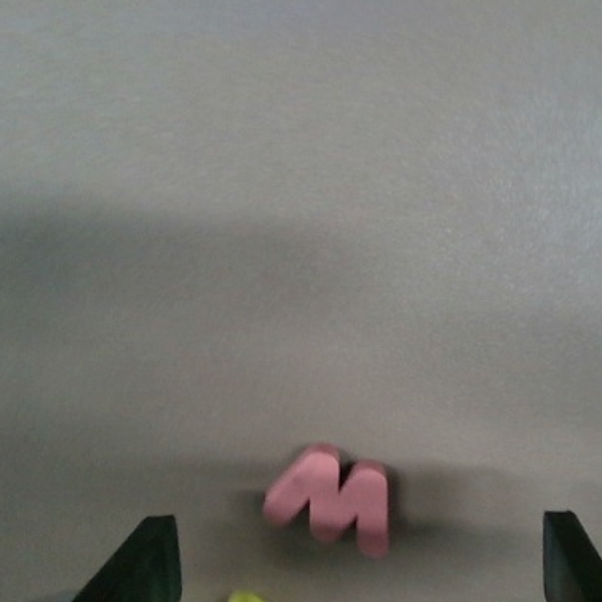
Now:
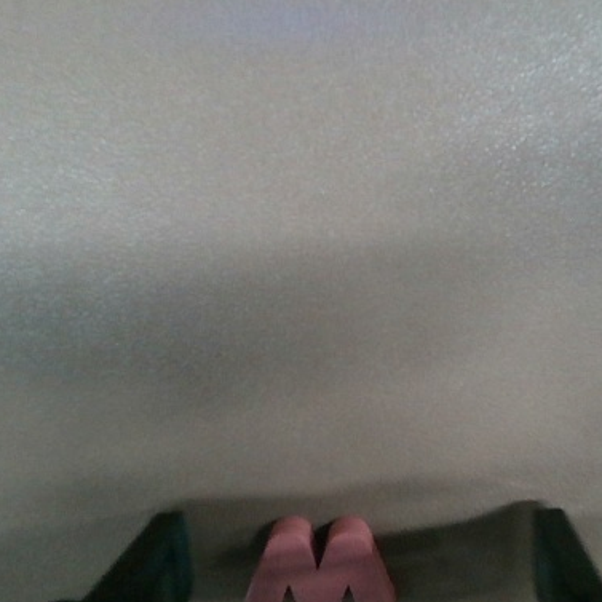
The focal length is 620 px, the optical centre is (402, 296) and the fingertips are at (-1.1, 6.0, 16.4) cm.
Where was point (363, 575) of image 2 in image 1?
[372, 509]
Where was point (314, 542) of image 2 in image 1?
[340, 468]
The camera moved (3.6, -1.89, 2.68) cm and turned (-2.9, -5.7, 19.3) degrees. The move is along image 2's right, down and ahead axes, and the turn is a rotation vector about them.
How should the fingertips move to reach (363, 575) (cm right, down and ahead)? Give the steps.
Match in image 1: (372, 509)
Lens distortion: small
With the camera's turn undone = (372, 509) rotated by (2.9, 5.7, -19.3) degrees = (499, 464)
Shift in x = 499 - 363 = 136 px
Pixels from centre = 499 - 402 = 97 px
Depth = (focal length * move right - pixels from centre * move ahead) / shift = (620 * 3.6 - 97 * 2.68) / 136 = (2232 - 259.96) / 136 = 1972.04 / 136 = 14.5 cm
Right of the camera = (x - centre x) * depth / focal length = (363 - 402) * 14.5 / 620 = -0.9 cm
Down from the camera = (y - centre y) * depth / focal length = (575 - 296) * 14.5 / 620 = 6.5 cm
From the fingertips = (right, down, depth) - fingertips = (-0.9, 6.5, 14.5) - (-1.1, 6.0, 16.4) = (0.2, 0.5, -1.9) cm
Would the fingertips close on that exact spot? yes
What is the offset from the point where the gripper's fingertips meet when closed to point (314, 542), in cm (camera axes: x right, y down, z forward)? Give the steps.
Match in image 1: (340, 468)
Lens distortion: small
With the camera's turn undone = (340, 468) rotated by (2.9, 5.7, -19.3) degrees = (455, 436)
Shift in x = 455 - 314 = 141 px
Pixels from centre = 455 - 402 = 53 px
Depth = (focal length * move right - pixels from centre * move ahead) / shift = (620 * 3.6 - 53 * 2.68) / 141 = (2232 - 142.04) / 141 = 2089.96 / 141 = 14.8 cm
Right of the camera = (x - centre x) * depth / focal length = (314 - 402) * 14.8 / 620 = -2.1 cm
Down from the camera = (y - centre y) * depth / focal length = (542 - 296) * 14.8 / 620 = 5.9 cm
From the fingertips = (right, down, depth) - fingertips = (-2.1, 5.9, 14.8) - (-1.1, 6.0, 16.4) = (-1.0, -0.1, -1.6) cm
Would the fingertips close on that exact spot? yes
